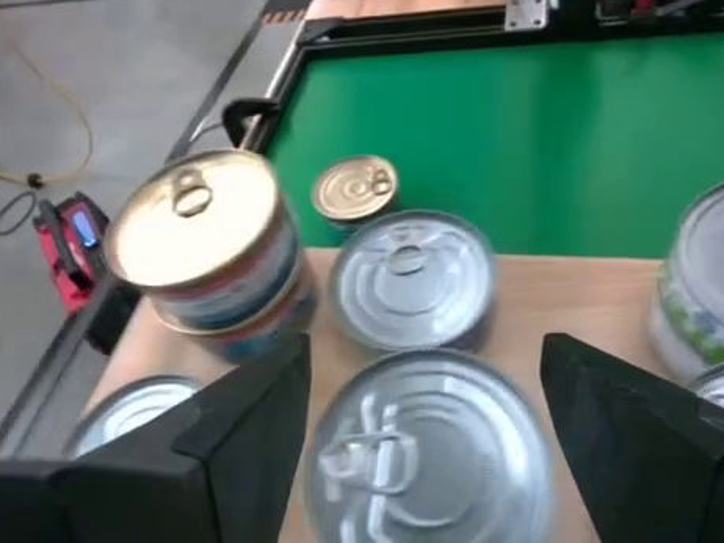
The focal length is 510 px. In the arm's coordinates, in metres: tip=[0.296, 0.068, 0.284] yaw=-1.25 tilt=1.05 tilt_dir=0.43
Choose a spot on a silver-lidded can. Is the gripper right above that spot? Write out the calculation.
Silver-lidded can: at (423, 448)
Going straight down, the gripper lands at: (458, 460)
Error right in the image ~ -0.011 m
Error up in the image ~ 0.007 m
Image right, in the arm's axes = (cos(yaw), sin(yaw)) = (cos(-1.25), sin(-1.25)) = (0.315, -0.949)
Image up, in the arm's axes = (-sin(yaw), cos(yaw)) = (0.949, 0.315)
Move = error right * image right + error up * image up = -0.011 * (0.315, -0.949) + 0.007 * (0.949, 0.315) = (0.003, 0.013) m
New position = tip + move = (0.296, 0.068) + (0.003, 0.013) = (0.299, 0.081) m
Length of the move = sqrt(0.003**2 + 0.013**2) = 0.013 m
Lined up (within 0.02 m)? 0.013 < 0.02, so yes
